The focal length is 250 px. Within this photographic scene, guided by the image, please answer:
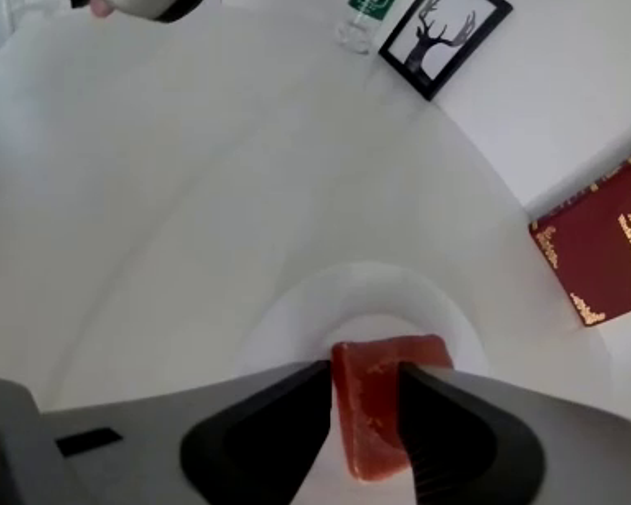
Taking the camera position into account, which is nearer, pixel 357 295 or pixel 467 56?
pixel 357 295

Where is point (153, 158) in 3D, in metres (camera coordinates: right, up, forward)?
(-0.106, 0.058, 0.146)

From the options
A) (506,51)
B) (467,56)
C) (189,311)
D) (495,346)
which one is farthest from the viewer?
(467,56)

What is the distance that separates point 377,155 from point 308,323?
0.166m

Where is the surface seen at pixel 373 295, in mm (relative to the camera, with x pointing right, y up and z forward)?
(32, -24, 133)

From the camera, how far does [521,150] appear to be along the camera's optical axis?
0.263 metres

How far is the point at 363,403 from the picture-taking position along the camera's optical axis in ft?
0.315

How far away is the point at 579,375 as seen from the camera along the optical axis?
0.166 metres

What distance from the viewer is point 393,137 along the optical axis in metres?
0.239

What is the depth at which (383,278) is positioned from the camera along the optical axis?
138mm

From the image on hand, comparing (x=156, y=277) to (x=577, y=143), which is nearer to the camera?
(x=156, y=277)

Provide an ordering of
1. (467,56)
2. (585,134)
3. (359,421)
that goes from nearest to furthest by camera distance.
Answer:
(359,421) < (585,134) < (467,56)

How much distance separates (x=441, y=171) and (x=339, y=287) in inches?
7.80

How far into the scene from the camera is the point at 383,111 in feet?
0.863

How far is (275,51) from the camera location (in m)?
0.261

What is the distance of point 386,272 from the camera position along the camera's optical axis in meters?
0.140

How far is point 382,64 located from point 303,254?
39.9 centimetres

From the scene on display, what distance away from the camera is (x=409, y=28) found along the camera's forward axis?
0.316 metres

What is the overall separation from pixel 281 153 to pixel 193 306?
0.120 meters

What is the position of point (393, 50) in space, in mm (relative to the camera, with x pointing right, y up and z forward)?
(124, 367, 354)

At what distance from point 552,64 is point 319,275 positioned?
0.400 m

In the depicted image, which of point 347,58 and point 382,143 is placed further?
point 347,58

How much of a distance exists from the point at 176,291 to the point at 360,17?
430 millimetres
